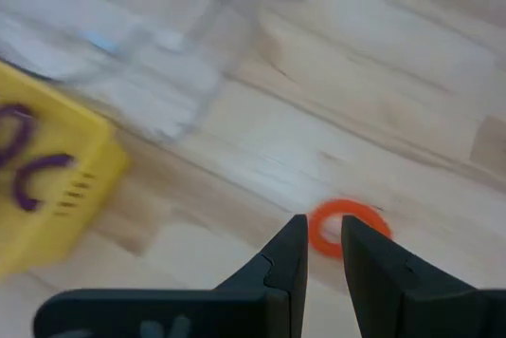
Q: Before grasping the purple keychain at (16, 110), what lateral and vertical alignment move is needed?
(a) right: 24 cm, then up: 2 cm
(b) left: 24 cm, then up: 2 cm
A: b
Q: How long is a straight line from the fingertips to the orange spring keychain at (336, 207)?
(a) 19 cm
(b) 5 cm
(c) 12 cm
(d) 7 cm
A: c
Q: By how much should the gripper move forward to bring its tips level with the purple keychain at (16, 110)?
(a) 51 cm
(b) 15 cm
(c) 28 cm
(d) 92 cm
A: b
